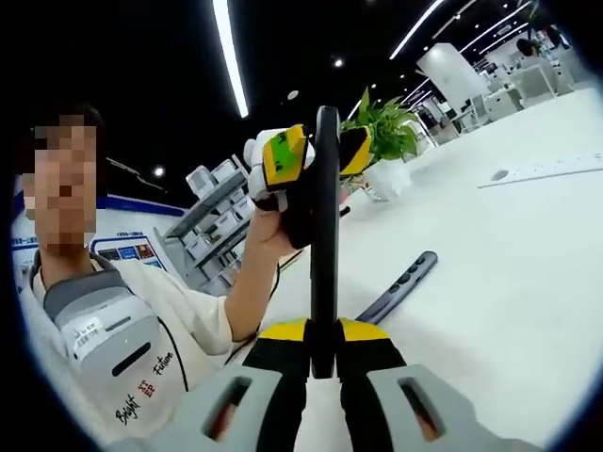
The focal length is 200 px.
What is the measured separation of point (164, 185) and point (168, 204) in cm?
36.9

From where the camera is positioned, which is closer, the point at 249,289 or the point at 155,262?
the point at 249,289

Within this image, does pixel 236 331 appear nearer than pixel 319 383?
No

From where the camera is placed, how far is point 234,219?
7.692ft

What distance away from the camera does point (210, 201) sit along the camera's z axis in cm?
237.2

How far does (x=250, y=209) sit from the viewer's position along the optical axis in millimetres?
2410

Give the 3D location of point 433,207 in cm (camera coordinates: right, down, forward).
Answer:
(23.0, -4.6, 34.4)

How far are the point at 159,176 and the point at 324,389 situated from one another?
3508 mm

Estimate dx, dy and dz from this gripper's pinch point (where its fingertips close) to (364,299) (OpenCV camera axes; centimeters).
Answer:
(5.1, 3.8, 12.4)

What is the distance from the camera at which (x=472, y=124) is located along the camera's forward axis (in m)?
2.14

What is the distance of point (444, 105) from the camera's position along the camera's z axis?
369.0 cm

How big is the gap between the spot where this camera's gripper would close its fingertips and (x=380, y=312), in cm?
8.9

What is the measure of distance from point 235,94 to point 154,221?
6.606 feet

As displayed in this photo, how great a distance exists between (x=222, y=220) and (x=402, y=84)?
18.349 feet

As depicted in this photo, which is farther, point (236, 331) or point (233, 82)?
point (233, 82)

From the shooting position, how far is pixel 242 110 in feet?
7.43

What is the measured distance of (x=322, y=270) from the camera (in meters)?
0.09

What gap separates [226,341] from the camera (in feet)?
1.11

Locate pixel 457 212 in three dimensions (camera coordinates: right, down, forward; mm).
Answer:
(223, -29, 260)

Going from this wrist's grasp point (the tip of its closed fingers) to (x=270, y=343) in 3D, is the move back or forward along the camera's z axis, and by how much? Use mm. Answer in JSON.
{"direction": "back", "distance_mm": 50}

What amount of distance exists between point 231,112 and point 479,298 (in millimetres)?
3467

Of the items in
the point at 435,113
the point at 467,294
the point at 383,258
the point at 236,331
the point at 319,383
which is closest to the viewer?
the point at 467,294

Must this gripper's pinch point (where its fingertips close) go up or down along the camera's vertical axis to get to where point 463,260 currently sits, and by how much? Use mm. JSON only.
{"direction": "up", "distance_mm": 23}

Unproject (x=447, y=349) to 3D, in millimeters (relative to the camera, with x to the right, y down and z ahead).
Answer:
(96, 89, 104)

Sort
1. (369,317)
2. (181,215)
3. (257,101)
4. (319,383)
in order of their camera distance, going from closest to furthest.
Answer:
(319,383), (369,317), (257,101), (181,215)

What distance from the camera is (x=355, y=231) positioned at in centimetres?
60.5

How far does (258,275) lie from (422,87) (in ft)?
20.27
